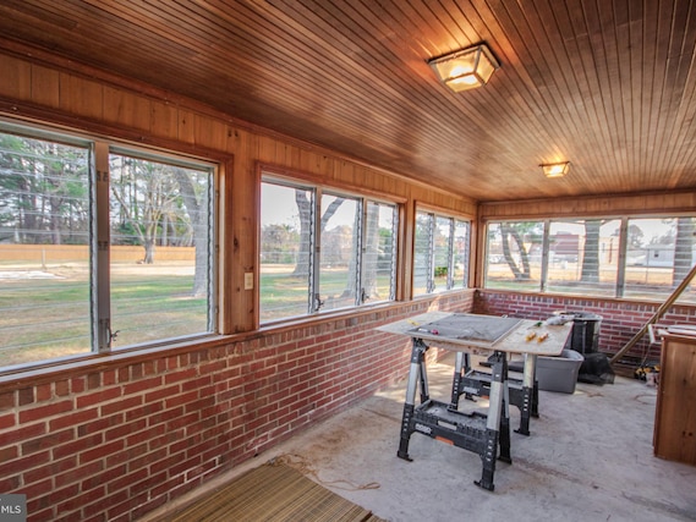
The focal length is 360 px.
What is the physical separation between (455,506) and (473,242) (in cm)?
496

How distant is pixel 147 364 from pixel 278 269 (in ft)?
4.18

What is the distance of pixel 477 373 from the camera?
360 cm

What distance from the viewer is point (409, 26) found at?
1.54m

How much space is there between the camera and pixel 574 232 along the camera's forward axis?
19.5 feet

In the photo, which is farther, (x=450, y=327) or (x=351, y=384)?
(x=351, y=384)

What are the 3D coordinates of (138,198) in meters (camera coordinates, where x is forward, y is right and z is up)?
(2.18, -1.30, 0.39)

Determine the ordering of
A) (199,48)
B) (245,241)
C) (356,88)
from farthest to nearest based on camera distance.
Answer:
(245,241) → (356,88) → (199,48)

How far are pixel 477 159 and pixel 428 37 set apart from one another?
7.56 ft

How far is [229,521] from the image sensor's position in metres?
2.09

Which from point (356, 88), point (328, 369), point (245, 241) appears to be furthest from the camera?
point (328, 369)

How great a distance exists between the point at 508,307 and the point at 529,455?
375 cm

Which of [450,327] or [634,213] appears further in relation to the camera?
[634,213]

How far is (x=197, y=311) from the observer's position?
2508mm

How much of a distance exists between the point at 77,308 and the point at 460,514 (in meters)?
2.59

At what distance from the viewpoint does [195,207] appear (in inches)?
96.7

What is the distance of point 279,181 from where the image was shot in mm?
3037

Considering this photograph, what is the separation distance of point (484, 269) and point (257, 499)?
5.58 metres

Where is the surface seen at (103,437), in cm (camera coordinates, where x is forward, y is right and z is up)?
(191, -135, -97)

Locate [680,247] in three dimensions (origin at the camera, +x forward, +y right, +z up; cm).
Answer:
(521, 462, 19)

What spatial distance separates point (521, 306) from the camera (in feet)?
20.5

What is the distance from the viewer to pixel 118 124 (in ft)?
6.46

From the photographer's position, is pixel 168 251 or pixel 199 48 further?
pixel 168 251
